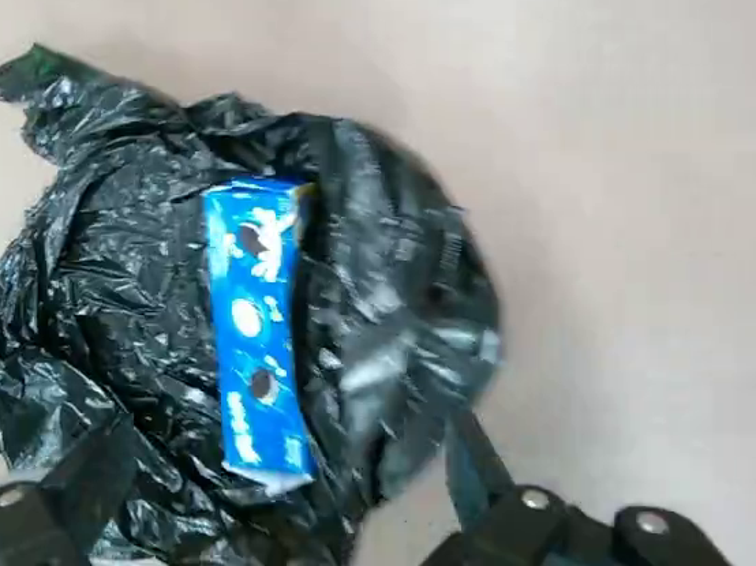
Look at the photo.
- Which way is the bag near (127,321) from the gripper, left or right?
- left
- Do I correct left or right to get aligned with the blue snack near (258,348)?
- left
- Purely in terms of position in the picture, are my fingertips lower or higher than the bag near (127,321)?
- lower
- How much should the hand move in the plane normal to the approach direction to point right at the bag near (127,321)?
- left: 14.1 centimetres, down: 3.6 centimetres
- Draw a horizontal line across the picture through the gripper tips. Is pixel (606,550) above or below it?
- below
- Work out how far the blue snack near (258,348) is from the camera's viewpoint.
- roughly 30.4 centimetres
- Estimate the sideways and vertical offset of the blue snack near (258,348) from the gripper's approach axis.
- left: 3.0 centimetres, down: 2.7 centimetres
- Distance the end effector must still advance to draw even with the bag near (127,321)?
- roughly 23.5 centimetres
